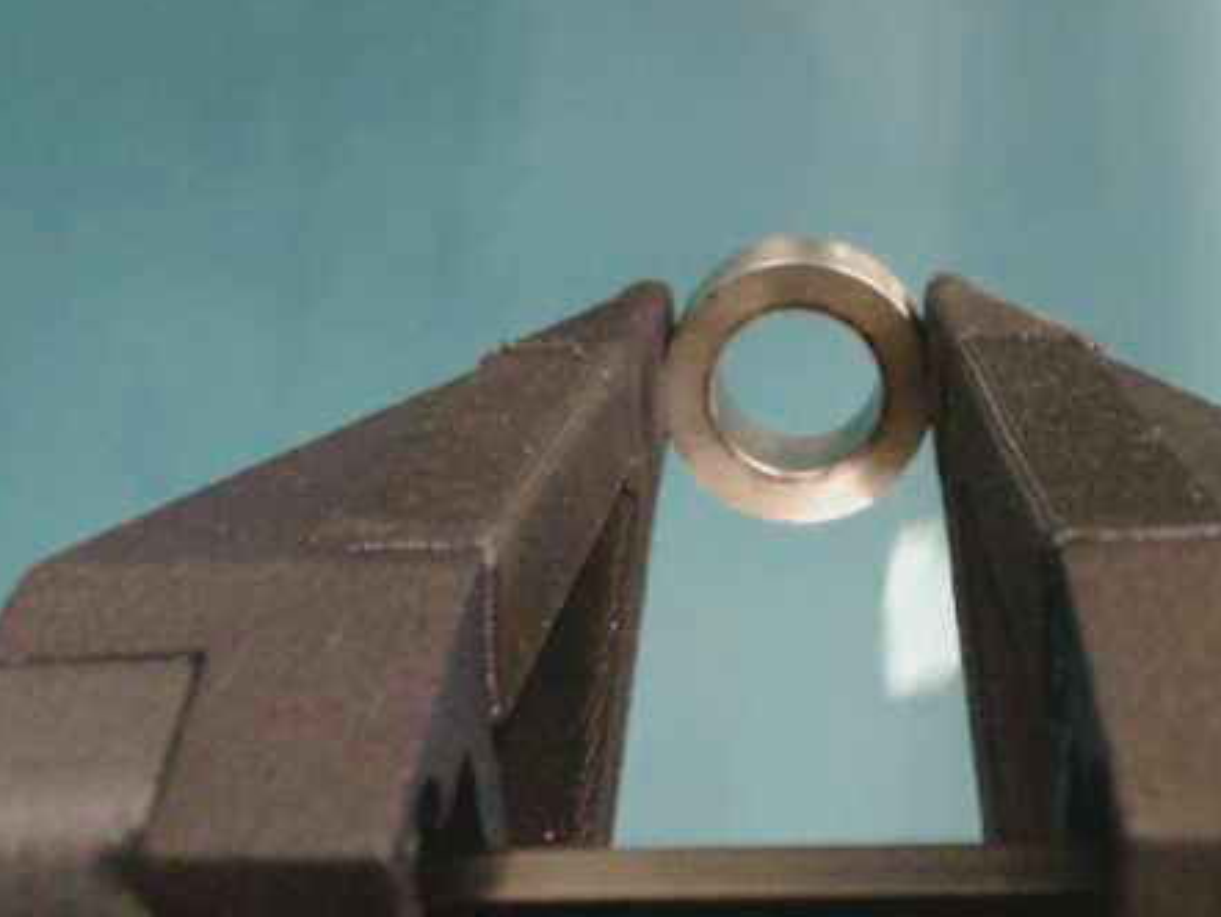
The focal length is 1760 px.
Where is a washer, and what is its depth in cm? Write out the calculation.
Pixel: (794, 476)
Opposite edges: (795, 238), (795, 523)
Size in pixels = 523 − 238 = 285 px
True size ≈ 2.6 cm
Distance from the camera = focal length × true size / size in pixels = 1760 × 2.6 / 285 = 16.1 cm
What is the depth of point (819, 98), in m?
0.23
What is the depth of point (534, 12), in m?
0.23
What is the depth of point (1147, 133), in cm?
23.0
